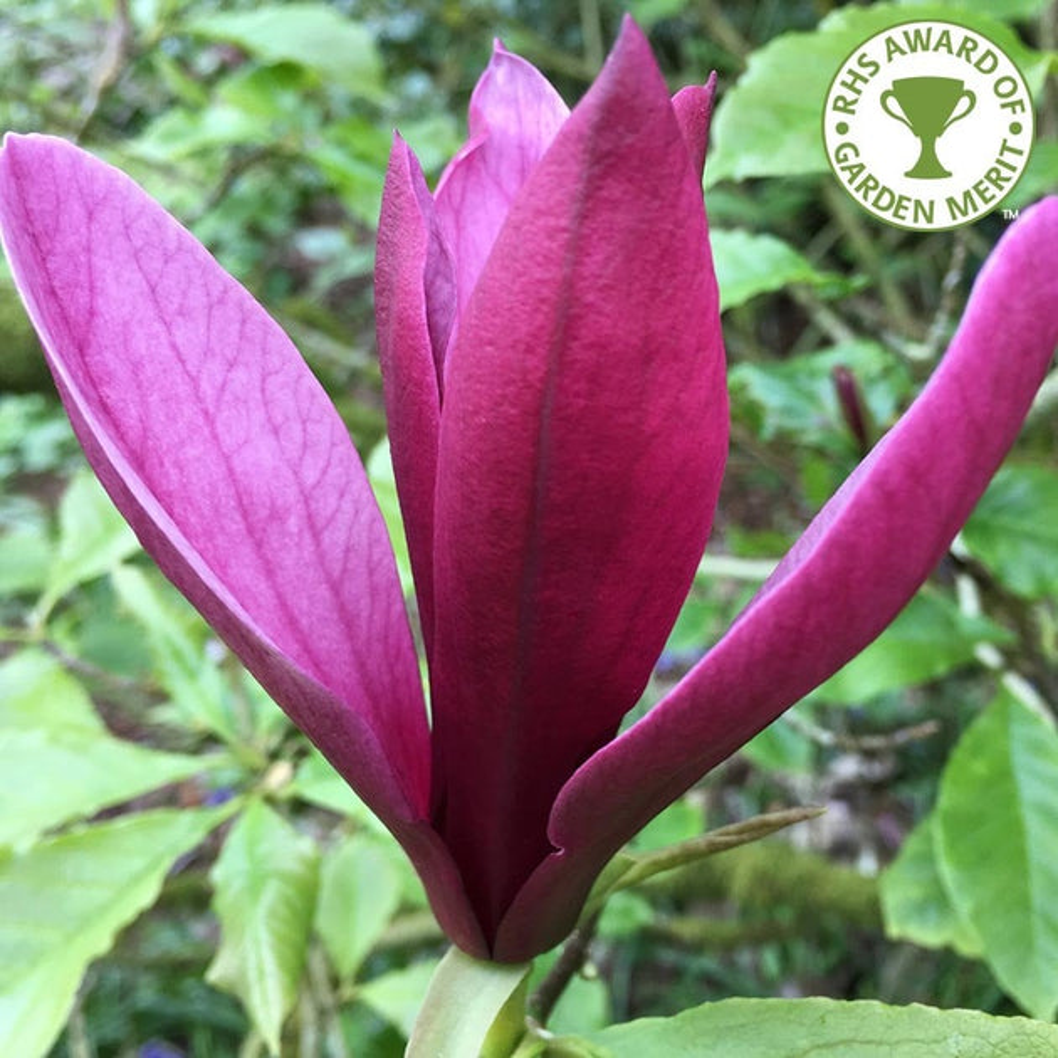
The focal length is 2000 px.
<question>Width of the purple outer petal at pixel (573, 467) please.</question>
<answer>Close to 3.2 centimetres.</answer>
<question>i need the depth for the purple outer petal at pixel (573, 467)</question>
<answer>23.2 centimetres from the camera.</answer>
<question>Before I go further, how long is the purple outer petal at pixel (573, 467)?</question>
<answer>Estimated 10.6 centimetres.</answer>
